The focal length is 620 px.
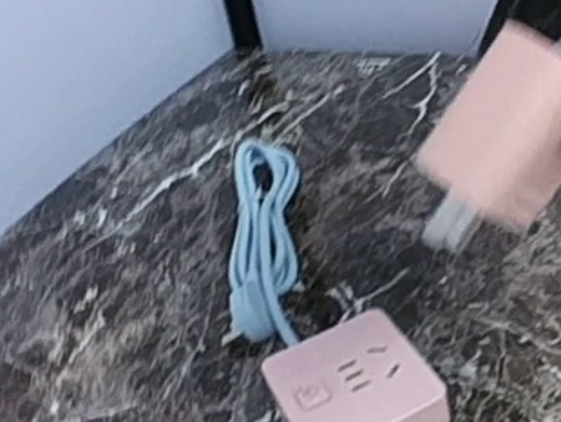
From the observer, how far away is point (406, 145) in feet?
1.770

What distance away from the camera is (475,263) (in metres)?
0.400

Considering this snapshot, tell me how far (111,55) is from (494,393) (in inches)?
22.61

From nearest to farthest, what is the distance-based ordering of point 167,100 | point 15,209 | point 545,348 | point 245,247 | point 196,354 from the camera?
1. point 545,348
2. point 196,354
3. point 245,247
4. point 15,209
5. point 167,100

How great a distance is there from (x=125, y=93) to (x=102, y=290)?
33.4cm

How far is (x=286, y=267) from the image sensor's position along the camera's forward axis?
1.391 ft

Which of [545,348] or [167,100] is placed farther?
[167,100]

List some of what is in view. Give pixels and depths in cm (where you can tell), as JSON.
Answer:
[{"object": "pink cube socket", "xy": [359, 415], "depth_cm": 22.7}, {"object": "pink plug", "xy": [498, 129], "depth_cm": 13.7}, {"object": "metal prongs", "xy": [449, 225]}]

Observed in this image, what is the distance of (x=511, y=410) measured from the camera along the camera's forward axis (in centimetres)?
30.4

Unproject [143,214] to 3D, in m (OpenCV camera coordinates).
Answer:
(-0.121, 0.003, 0.545)

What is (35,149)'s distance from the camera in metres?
0.630

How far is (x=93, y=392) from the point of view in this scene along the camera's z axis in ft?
1.258

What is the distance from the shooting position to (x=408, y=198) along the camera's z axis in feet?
1.562

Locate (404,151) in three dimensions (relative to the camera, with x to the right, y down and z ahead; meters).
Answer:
(0.108, -0.052, 0.533)

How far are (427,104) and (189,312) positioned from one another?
319 millimetres

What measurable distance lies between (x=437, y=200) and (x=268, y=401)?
0.683ft

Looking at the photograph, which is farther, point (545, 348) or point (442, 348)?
point (442, 348)

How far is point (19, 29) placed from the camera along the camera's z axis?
58.8cm
